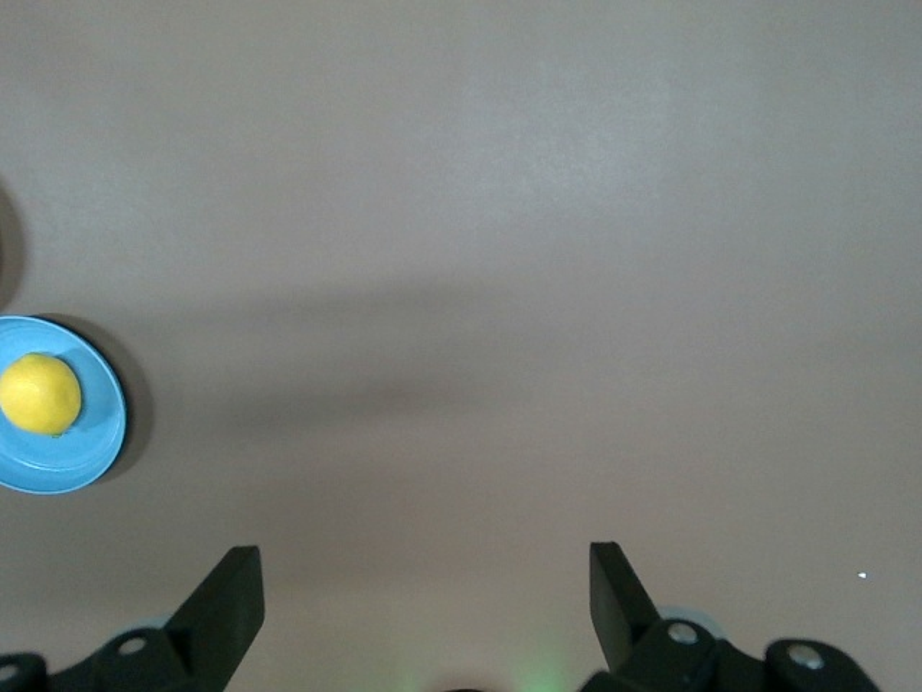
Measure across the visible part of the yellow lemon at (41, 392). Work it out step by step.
Physical span ≈ 8.2 cm
Edge pixels: (41, 353), (41, 434)
Span in pixels = 434 − 353 = 81 px
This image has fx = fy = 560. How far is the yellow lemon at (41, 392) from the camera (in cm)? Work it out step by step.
Depth = focal length × physical span / span in pixels = 560 × 8.2 / 81 = 56.7 cm
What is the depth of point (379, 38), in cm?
51.3
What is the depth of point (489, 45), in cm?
51.3
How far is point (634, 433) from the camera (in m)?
0.597
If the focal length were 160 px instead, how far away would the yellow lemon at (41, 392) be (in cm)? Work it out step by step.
Depth = focal length × physical span / span in pixels = 160 × 8.2 / 81 = 16.2 cm
